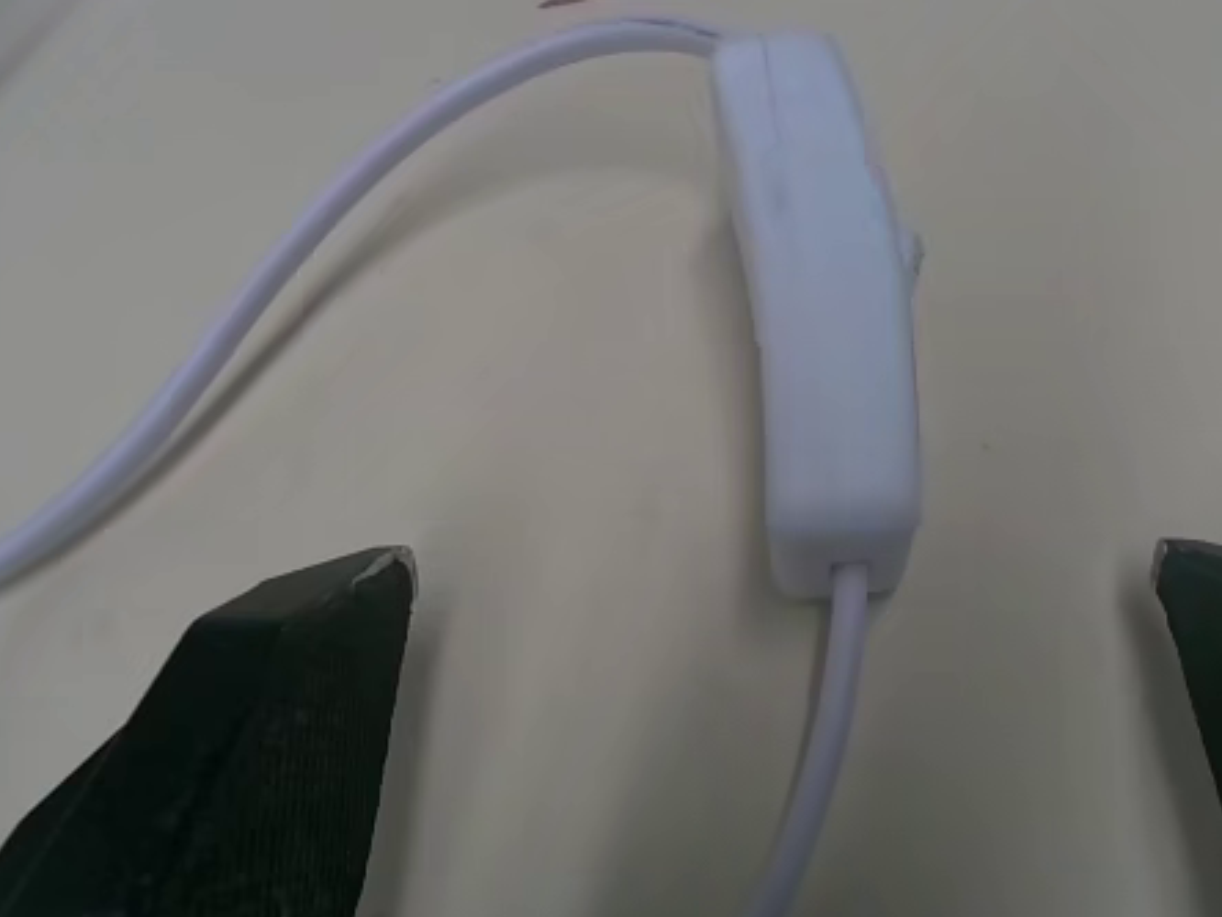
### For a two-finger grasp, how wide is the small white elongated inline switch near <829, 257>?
1.5cm.

